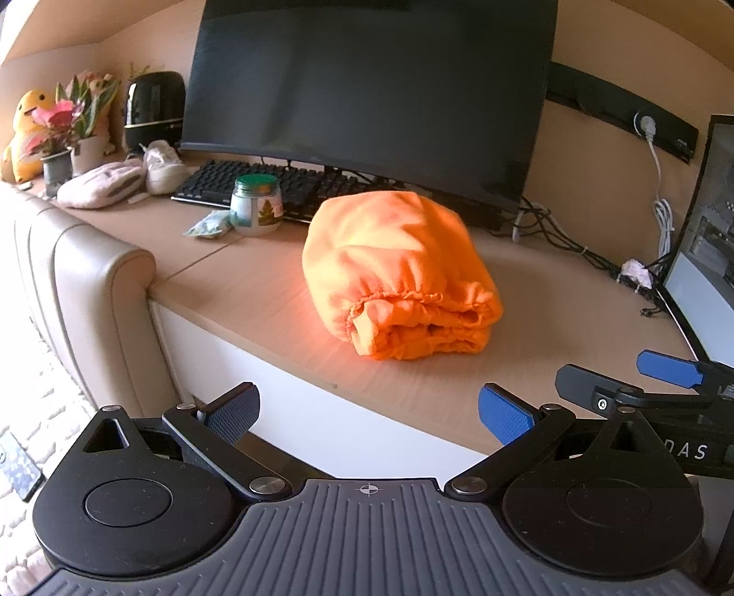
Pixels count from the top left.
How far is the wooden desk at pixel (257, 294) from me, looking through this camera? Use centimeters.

42.1 centimeters

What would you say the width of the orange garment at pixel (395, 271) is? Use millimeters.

206 millimeters

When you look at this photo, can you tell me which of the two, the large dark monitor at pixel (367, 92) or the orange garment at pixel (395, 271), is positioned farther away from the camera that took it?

the large dark monitor

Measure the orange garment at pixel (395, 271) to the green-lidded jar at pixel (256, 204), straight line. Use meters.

0.296 meters

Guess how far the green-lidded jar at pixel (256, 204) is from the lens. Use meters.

0.513 meters

